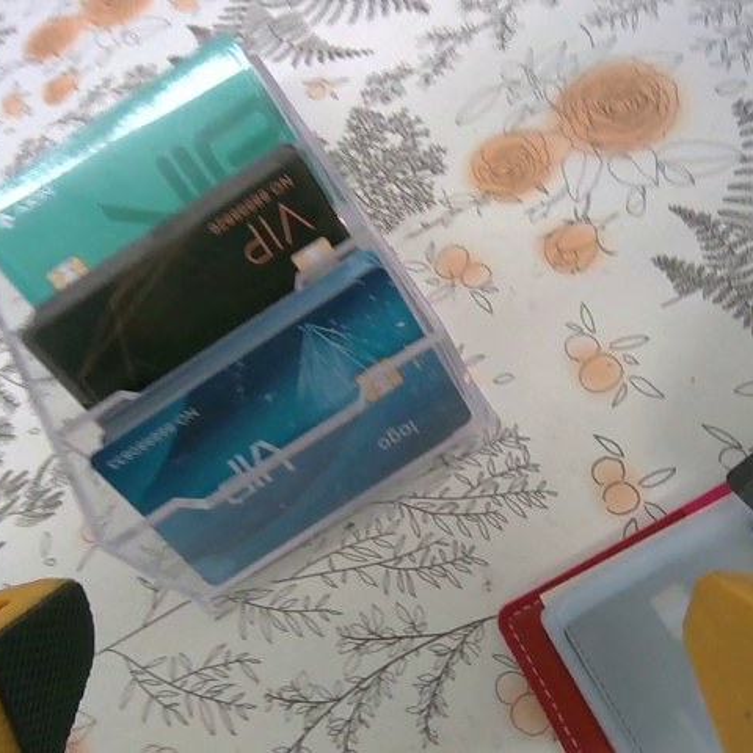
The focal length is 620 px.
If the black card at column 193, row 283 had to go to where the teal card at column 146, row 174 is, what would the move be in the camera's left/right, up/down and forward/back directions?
left 0.6 inches, up 1.3 inches, forward 0.3 inches
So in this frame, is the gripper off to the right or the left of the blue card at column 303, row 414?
right
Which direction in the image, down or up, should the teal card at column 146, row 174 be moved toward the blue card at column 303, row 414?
down
